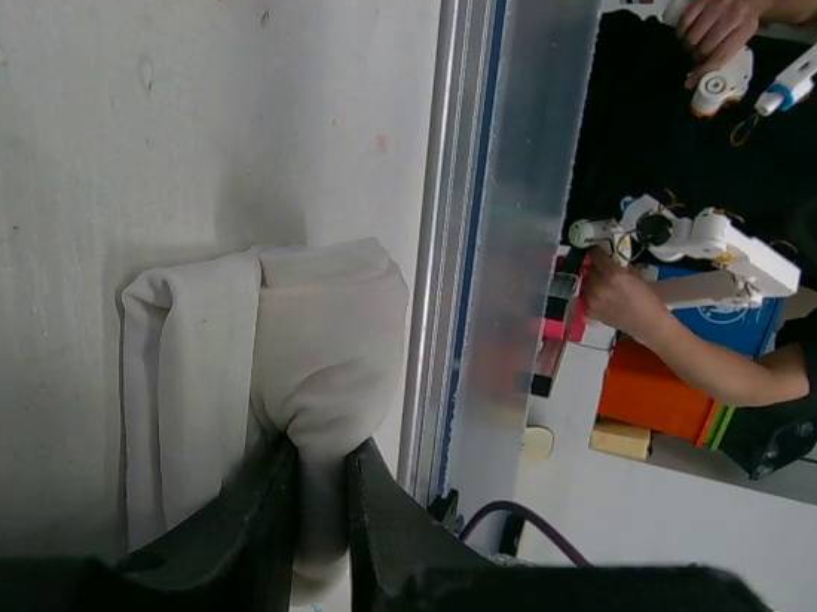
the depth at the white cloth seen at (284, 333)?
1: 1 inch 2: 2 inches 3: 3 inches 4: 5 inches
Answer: 4: 5 inches
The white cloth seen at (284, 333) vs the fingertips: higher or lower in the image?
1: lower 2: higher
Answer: 2: higher
